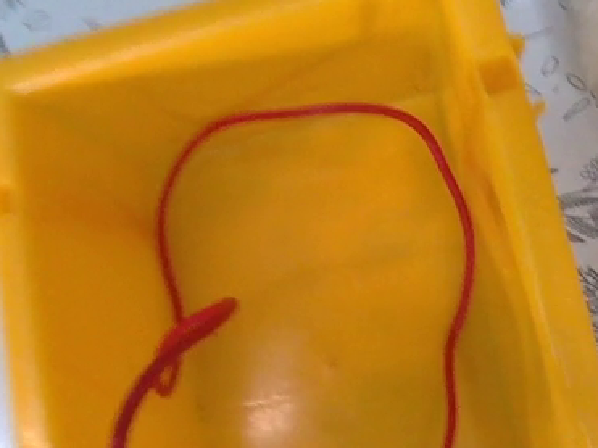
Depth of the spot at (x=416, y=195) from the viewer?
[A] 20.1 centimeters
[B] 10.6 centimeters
[A]
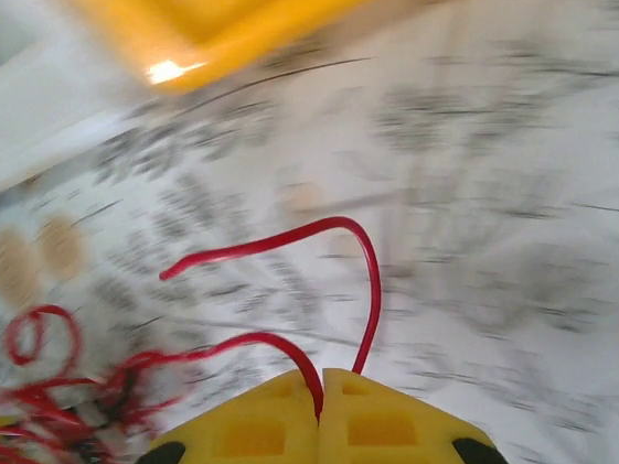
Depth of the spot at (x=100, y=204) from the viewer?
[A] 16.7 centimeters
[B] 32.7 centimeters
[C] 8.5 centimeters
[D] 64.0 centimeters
[A]
